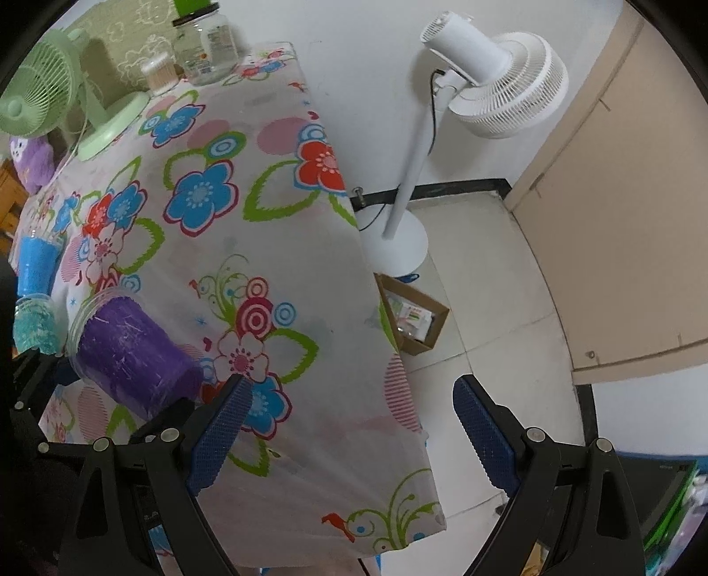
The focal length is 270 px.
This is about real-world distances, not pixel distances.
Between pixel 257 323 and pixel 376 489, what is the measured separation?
13.9cm

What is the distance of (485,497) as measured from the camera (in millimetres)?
750

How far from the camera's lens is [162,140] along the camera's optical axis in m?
0.238

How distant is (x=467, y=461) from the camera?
31.35 inches

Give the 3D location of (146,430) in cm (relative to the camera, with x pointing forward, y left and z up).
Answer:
(10.0, 10.7, -6.6)

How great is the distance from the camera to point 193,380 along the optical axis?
0.145m

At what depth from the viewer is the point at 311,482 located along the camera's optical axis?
150 millimetres

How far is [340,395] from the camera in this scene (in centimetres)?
16.7

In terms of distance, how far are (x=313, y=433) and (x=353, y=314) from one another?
0.083 m

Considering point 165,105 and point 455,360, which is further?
point 455,360

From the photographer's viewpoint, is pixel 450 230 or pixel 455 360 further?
pixel 450 230

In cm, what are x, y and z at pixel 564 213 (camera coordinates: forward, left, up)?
(76.4, -81.5, 34.0)

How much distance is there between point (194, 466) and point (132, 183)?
323 millimetres

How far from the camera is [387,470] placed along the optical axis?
6.02 inches

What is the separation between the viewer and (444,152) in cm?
80.3

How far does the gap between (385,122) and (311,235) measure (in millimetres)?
629

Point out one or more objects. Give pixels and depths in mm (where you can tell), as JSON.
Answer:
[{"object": "green desk fan", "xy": [39, 97]}, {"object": "white floor fan", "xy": [486, 75]}, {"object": "cardboard box", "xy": [412, 314], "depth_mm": 876}]

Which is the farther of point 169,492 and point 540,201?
point 540,201
